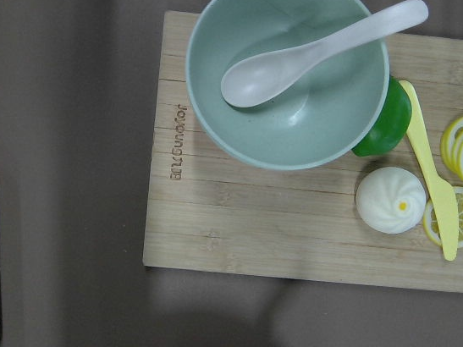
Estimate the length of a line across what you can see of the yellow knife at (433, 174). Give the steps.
Actual span ≈ 16.6 cm
Opposite edges: (405, 80), (456, 249)
Apparent span = √((456 − 405)² + (249 − 80)²) = 177 px
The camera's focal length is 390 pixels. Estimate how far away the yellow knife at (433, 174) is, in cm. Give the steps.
Depth = focal length × actual span / apparent span = 390 × 16.6 / 177 = 36.6 cm
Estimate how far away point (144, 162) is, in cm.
37.8
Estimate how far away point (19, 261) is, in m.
0.382
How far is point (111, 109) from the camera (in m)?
0.377
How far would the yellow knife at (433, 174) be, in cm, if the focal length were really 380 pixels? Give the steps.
Depth = focal length × actual span / apparent span = 380 × 16.6 / 177 = 35.6 cm
